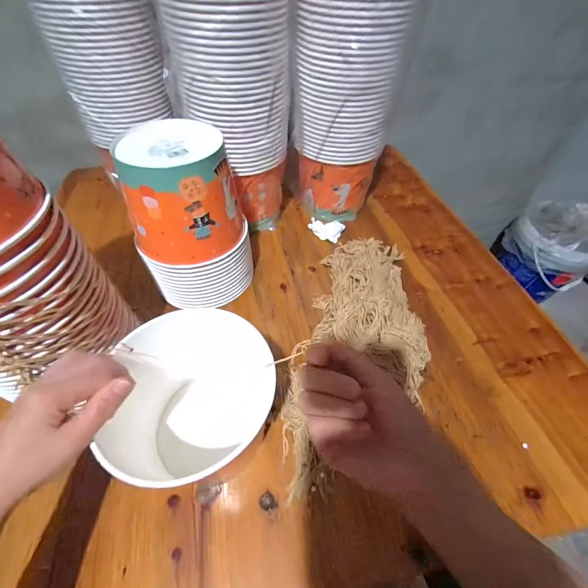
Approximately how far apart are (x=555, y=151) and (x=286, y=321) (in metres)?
1.264

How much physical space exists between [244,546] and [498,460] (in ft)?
0.988

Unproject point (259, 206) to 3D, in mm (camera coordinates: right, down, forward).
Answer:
(-65, -164, 580)

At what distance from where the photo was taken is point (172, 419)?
38.8cm

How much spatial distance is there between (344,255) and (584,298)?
1.373 metres

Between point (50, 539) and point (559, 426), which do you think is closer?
point (50, 539)

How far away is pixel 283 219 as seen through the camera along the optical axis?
0.661 meters

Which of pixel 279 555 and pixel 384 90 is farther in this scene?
pixel 384 90

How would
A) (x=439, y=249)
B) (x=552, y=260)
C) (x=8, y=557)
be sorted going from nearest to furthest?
1. (x=8, y=557)
2. (x=439, y=249)
3. (x=552, y=260)

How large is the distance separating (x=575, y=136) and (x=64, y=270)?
4.930ft

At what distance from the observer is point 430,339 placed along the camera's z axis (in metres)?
0.469

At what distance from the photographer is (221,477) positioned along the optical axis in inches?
14.04

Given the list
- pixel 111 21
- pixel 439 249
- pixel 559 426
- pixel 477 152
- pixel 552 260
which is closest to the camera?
pixel 559 426

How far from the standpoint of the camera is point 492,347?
1.508 feet

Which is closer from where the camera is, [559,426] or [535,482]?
[535,482]

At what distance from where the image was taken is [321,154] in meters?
0.542

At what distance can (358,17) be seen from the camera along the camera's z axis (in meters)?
0.409

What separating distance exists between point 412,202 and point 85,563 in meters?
0.777

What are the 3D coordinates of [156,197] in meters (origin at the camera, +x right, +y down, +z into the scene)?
(-0.159, -0.112, 0.357)

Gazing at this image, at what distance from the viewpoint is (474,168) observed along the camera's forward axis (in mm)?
1400

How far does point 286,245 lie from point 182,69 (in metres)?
0.311

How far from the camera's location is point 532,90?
1.125 m

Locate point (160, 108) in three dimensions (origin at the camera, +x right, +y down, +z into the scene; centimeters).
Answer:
(-23.6, -32.8, 54.8)
